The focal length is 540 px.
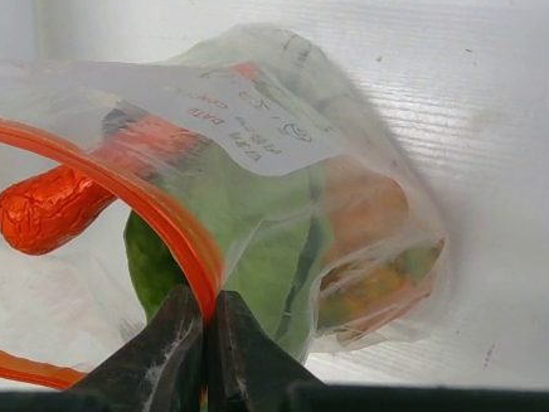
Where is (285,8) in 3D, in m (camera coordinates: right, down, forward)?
(0.007, -0.130, 0.363)

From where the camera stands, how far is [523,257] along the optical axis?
0.324m

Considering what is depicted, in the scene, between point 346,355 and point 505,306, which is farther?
point 346,355

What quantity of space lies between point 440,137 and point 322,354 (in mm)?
157

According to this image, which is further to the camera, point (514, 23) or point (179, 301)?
point (514, 23)

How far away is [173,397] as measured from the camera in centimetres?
8.1

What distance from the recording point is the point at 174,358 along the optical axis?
3.52 inches

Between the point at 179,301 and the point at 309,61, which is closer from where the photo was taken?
the point at 179,301

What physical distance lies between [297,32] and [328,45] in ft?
0.074

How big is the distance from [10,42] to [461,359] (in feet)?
1.262

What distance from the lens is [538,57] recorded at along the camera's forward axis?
316mm

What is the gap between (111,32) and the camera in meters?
0.405

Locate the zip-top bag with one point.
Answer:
[64, 116]

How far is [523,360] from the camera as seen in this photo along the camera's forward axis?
0.329m

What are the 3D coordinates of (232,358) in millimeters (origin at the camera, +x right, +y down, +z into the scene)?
(-7, 26, 93)

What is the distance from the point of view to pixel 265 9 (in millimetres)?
367

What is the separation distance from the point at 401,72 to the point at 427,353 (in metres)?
0.173

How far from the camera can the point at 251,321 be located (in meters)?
0.113
